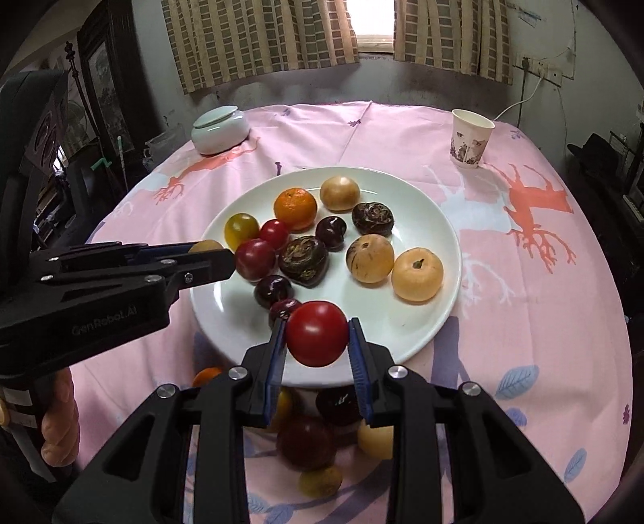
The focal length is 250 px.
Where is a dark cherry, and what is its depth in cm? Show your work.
Position in the image: (332, 228)
Opposite edges: (315, 229), (344, 235)
Apparent size = sqrt((344 - 315)^2 + (235 - 229)^2) = 30 px
Real size ≈ 2.8 cm
Distance = focal length * real size / apparent size = 250 * 2.8 / 30 = 23.3 cm
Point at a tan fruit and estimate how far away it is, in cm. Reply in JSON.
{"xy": [417, 275], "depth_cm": 18.2}
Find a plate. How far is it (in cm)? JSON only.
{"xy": [231, 319], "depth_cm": 20.8}
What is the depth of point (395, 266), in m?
0.20
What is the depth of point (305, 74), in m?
0.88
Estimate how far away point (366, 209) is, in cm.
24.6
